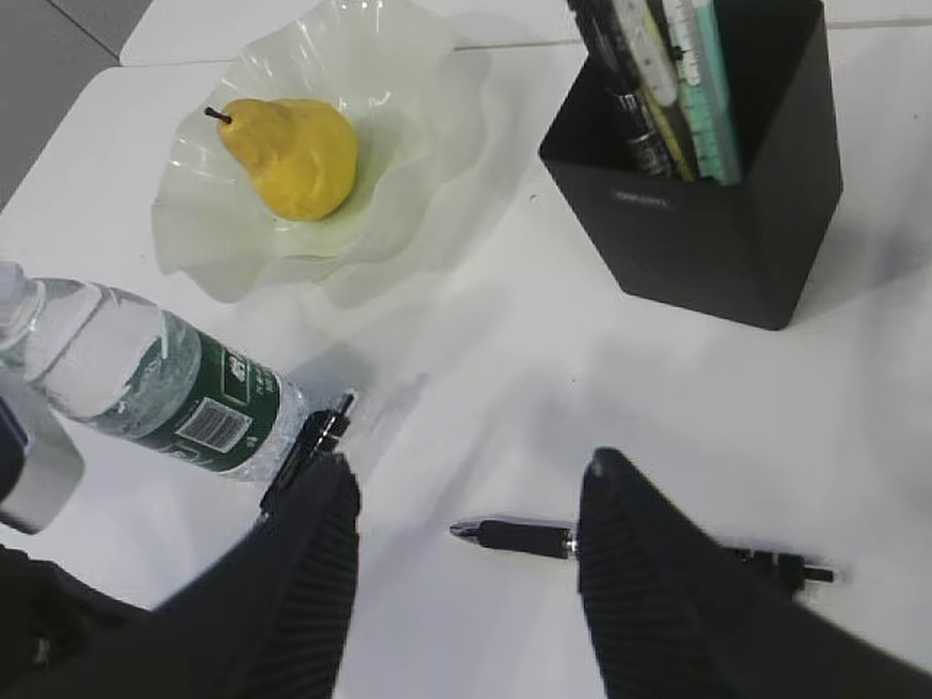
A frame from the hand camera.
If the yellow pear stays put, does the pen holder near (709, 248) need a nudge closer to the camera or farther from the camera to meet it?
farther

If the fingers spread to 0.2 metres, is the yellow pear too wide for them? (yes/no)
No.

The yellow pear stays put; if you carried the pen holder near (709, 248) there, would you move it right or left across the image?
left

